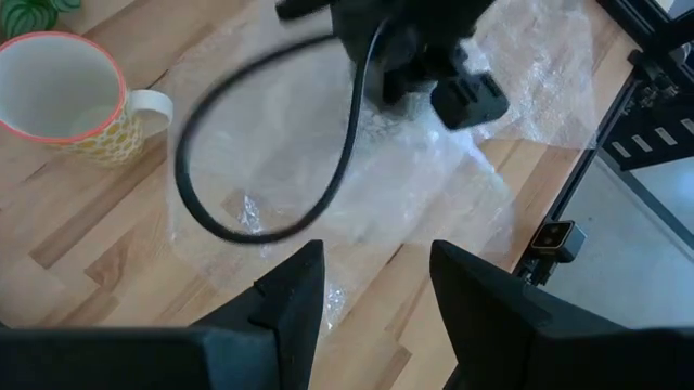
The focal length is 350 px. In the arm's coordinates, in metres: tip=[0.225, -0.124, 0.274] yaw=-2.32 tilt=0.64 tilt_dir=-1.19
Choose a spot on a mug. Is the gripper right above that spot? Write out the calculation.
Mug: at (71, 106)
Going straight down, the gripper lands at: (280, 272)
Offset right in the image ≈ -0.203 m
Offset up in the image ≈ 0.152 m
Image right, in the arm's axes = (cos(yaw), sin(yaw)) = (cos(-2.32), sin(-2.32)) = (-0.681, -0.732)
Image up, in the arm's axes = (-sin(yaw), cos(yaw)) = (0.732, -0.681)
Move = offset right × image right + offset up × image up = -0.203 × (-0.681, -0.732) + 0.152 × (0.732, -0.681) = (0.250, 0.045) m
Target = tip + move = (0.225, -0.124) + (0.250, 0.045) = (0.475, -0.079) m
Distance to move = √(0.250² + 0.045²) = 0.254 m
Lined up (within 0.02 m)? 0.254 ≥ 0.02, so no
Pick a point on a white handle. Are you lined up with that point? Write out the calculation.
White handle: at (148, 101)
Going straight down, the gripper lands at: (280, 272)
Offset right in the image ≈ -0.121 m
Offset up in the image ≈ 0.133 m
Image right, in the arm's axes = (cos(yaw), sin(yaw)) = (cos(-2.32), sin(-2.32)) = (-0.681, -0.732)
Image up, in the arm's axes = (-sin(yaw), cos(yaw)) = (0.732, -0.681)
Move = offset right × image right + offset up × image up = -0.121 × (-0.681, -0.732) + 0.133 × (0.732, -0.681) = (0.180, -0.002) m
Target = tip + move = (0.225, -0.124) + (0.180, -0.002) = (0.405, -0.126) m
Distance to move = √(0.180² + (-0.002)²) = 0.180 m
Lined up (within 0.02 m)? 0.180 ≥ 0.02, so no
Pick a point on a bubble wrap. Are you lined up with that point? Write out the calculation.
Bubble wrap: at (425, 193)
Going straight down, the gripper lands at: (280, 272)
Offset right in the image ≈ 0.171 m
Offset up in the image ≈ 0.095 m
Image right, in the arm's axes = (cos(yaw), sin(yaw)) = (cos(-2.32), sin(-2.32)) = (-0.681, -0.732)
Image up, in the arm's axes = (-sin(yaw), cos(yaw)) = (0.732, -0.681)
Move = offset right × image right + offset up × image up = 0.171 × (-0.681, -0.732) + 0.095 × (0.732, -0.681) = (-0.047, -0.190) m
Target = tip + move = (0.225, -0.124) + (-0.047, -0.190) = (0.178, -0.314) m
Distance to move = √((-0.047)² + (-0.190)²) = 0.196 m
Lined up (within 0.02 m)? 0.196 ≥ 0.02, so no
